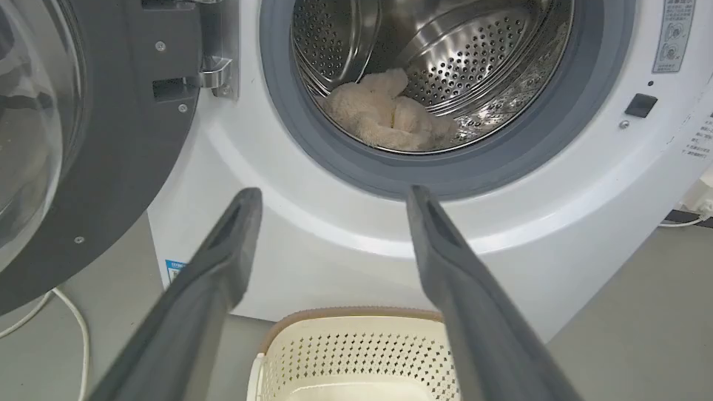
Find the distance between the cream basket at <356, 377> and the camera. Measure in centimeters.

56.6

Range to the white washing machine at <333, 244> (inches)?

18.3

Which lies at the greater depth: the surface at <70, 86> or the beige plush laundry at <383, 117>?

beige plush laundry at <383, 117>

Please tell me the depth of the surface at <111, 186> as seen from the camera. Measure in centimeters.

30.3

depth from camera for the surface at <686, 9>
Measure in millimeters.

292

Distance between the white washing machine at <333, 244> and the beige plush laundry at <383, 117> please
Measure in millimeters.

198

